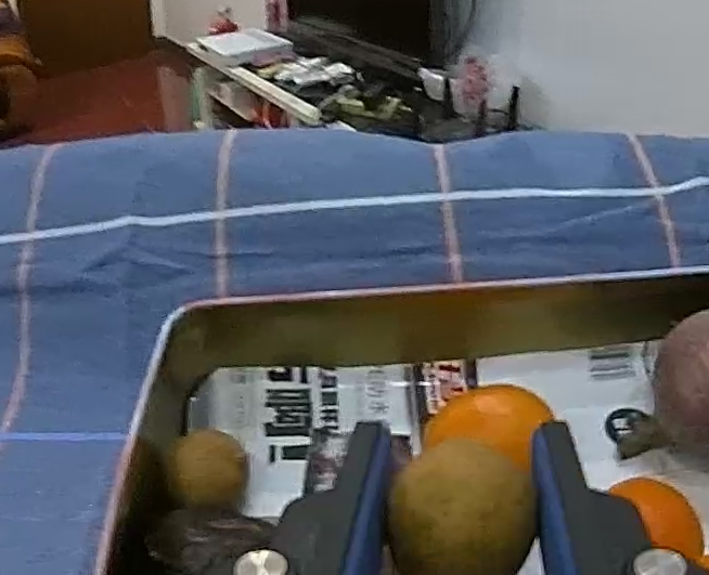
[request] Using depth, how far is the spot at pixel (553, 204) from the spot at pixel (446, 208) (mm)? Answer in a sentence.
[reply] The actual distance between the spot at pixel (553, 204) and the spot at pixel (446, 208) is close to 43 mm.
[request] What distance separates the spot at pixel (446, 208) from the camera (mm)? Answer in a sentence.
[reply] In this image, the depth of the spot at pixel (446, 208) is roughly 254 mm.
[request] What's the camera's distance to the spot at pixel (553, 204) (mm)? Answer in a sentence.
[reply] From where the picture was taken, the spot at pixel (553, 204) is about 253 mm away.
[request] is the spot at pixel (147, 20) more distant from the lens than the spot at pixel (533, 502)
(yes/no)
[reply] Yes.
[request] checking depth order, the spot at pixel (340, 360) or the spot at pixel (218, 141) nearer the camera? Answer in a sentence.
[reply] Between the spot at pixel (340, 360) and the spot at pixel (218, 141), the one that comes first in depth is the spot at pixel (340, 360).
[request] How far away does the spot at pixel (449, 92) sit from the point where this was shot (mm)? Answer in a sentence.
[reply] The camera is separated from the spot at pixel (449, 92) by 1342 mm.
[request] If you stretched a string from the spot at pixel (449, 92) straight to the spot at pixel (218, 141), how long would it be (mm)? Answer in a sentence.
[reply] In the real scene, the spot at pixel (449, 92) and the spot at pixel (218, 141) are separated by 1144 mm, point to point.
